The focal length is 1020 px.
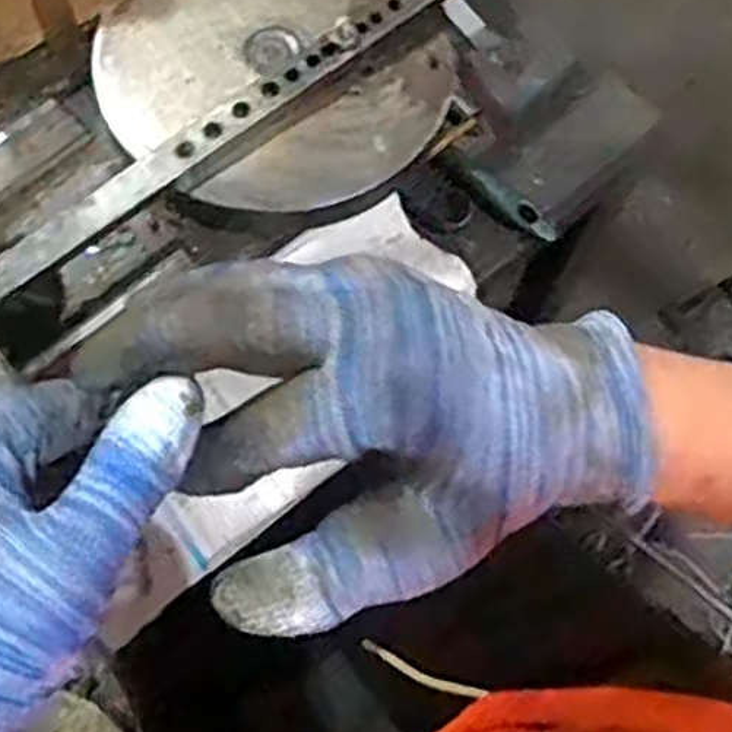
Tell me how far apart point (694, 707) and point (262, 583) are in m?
0.350

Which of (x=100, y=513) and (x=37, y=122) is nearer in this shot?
(x=100, y=513)

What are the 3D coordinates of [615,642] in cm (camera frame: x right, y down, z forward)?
(14.5, 16.2, 63.8)

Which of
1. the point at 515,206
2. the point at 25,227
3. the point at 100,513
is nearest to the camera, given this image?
the point at 100,513

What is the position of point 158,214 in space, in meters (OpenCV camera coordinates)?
(-0.112, -0.082, 0.534)

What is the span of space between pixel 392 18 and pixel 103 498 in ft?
1.178

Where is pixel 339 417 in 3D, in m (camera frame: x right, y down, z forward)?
(-0.007, 0.012, 0.260)

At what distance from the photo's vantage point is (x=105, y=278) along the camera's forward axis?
1.746ft

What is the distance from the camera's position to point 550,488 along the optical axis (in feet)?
0.955

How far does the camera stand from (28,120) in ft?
1.731

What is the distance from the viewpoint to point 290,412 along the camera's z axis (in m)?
0.269

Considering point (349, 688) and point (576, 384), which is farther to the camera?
point (349, 688)

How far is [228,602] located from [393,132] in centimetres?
32.6

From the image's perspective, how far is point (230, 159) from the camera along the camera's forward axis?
1.650 feet

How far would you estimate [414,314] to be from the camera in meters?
0.263

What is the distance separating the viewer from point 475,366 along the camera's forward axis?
0.882 ft

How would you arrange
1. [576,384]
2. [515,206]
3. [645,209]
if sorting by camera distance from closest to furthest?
1. [576,384]
2. [515,206]
3. [645,209]

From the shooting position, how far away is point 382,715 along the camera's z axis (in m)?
0.546

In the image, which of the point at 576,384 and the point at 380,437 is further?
the point at 576,384

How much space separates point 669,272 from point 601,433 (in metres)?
1.119

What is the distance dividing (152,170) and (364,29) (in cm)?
13.6

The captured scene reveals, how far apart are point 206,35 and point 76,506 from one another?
1.149 feet

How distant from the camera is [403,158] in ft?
1.731
